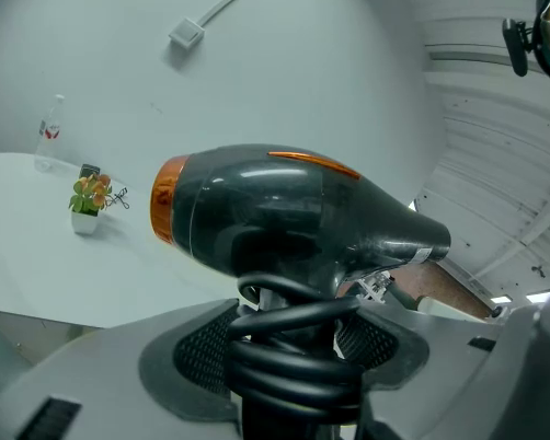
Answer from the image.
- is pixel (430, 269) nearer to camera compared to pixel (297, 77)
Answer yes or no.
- no
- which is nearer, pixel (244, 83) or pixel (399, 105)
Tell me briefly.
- Looks like pixel (244, 83).
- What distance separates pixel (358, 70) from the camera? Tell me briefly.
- It's roughly 22.1 inches from the lens.
